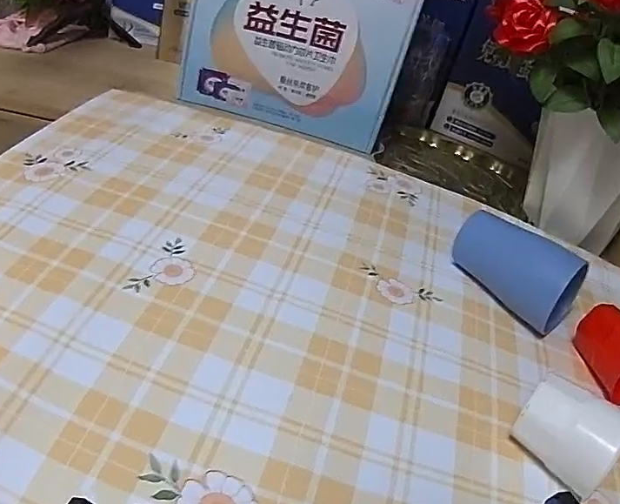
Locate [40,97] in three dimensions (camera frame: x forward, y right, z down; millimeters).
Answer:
(650, -364, -224)

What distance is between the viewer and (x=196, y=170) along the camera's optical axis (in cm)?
49.1

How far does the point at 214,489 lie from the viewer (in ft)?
0.792

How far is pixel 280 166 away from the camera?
534mm

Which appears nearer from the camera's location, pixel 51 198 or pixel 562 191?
pixel 51 198

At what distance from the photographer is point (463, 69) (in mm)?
768

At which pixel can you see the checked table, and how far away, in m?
(235, 332), 0.333 m

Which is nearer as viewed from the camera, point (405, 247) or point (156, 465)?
point (156, 465)

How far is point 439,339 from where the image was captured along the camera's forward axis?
0.379 metres

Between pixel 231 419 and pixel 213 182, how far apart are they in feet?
0.836

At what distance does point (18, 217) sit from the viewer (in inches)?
14.78

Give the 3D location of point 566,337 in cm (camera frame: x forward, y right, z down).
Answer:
(42.7, 22.5, 6.8)

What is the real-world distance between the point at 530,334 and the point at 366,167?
0.263 metres

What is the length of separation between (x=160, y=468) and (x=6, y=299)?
0.523 ft

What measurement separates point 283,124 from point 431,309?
1.239 feet

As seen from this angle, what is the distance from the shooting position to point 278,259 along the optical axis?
16.00 inches

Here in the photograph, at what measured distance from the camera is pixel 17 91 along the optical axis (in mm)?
658

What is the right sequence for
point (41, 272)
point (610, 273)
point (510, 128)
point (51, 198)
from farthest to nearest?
point (510, 128)
point (610, 273)
point (51, 198)
point (41, 272)
